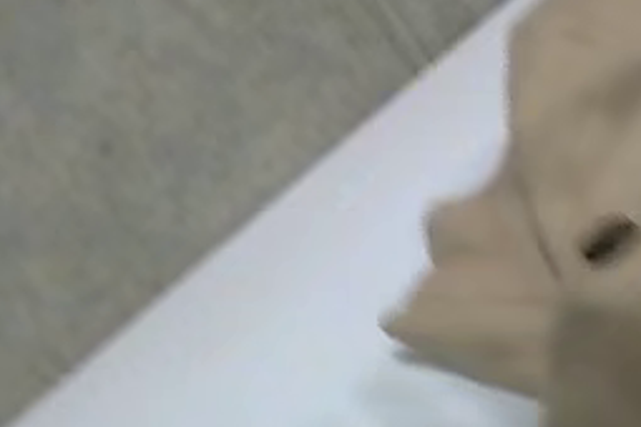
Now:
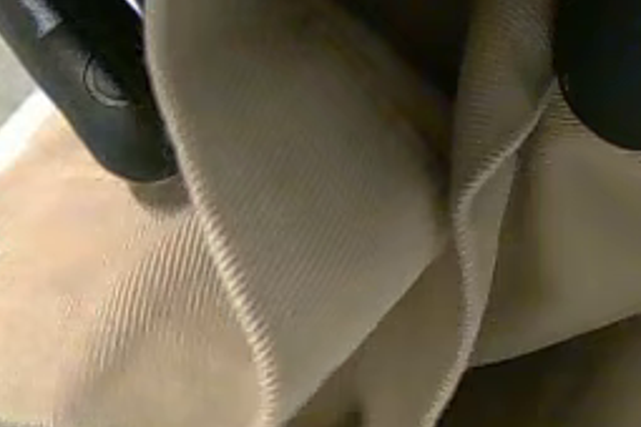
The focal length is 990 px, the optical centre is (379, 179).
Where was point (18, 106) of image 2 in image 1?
[161, 289]
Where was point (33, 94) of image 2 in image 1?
[178, 279]
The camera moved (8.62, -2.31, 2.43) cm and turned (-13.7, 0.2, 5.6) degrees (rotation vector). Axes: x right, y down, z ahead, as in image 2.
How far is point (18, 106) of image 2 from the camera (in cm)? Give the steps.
Same point in image 1: (161, 289)
Lens distortion: small
With the camera's turn undone = (161, 289) rotated by (13.7, -0.2, -5.6) degrees = (158, 73)
Shift in x = 158 - 18 = 140 px
Pixels from centre = 158 - 379 = -221 px
Depth = (focal length * move right - pixels from centre * move ahead) / shift = (990 * 8.62 - (-221) * 2.43) / 140 = (8533.8 - (-537.03)) / 140 = 9070.83 / 140 = 64.8 cm
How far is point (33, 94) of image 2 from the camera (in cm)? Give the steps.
Same point in image 1: (178, 279)
Lens distortion: small
With the camera's turn undone = (178, 279) rotated by (13.7, -0.2, -5.6) degrees = (173, 61)
Shift in x = 173 - 33 = 140 px
Pixels from centre = 173 - 379 = -206 px
Depth = (focal length * move right - pixels from centre * move ahead) / shift = (990 * 8.62 - (-206) * 2.43) / 140 = (8533.8 - (-500.58)) / 140 = 9034.38 / 140 = 64.5 cm
